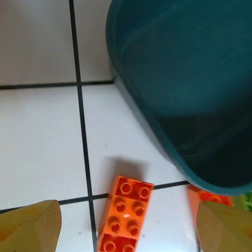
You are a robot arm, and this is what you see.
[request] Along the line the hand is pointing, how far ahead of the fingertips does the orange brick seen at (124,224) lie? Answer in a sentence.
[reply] Moving straight along its axis, the tool tip reaches the level of the orange brick seen at (124,224) after 55 millimeters.
